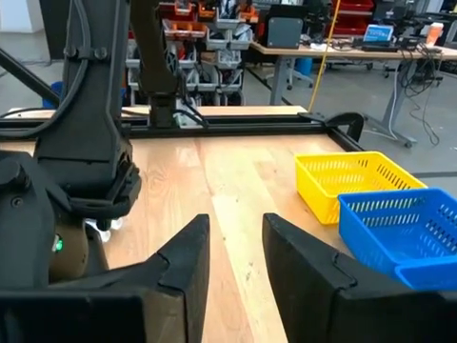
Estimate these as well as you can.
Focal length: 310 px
What left-right shift would put the TCP in line with the blue bin seen at (404, 227)?
1. right: 25.8 centimeters
2. left: 25.8 centimeters

1.

vertical distance from gripper axis to the blue bin seen at (404, 227) (end-effector frame)?
1. down: 15.8 centimeters
2. up: 15.8 centimeters

1.

how far do the fingers have to go forward to get to the blue bin seen at (404, 227)
1. 26.6 centimeters
2. 45.7 centimeters

1.

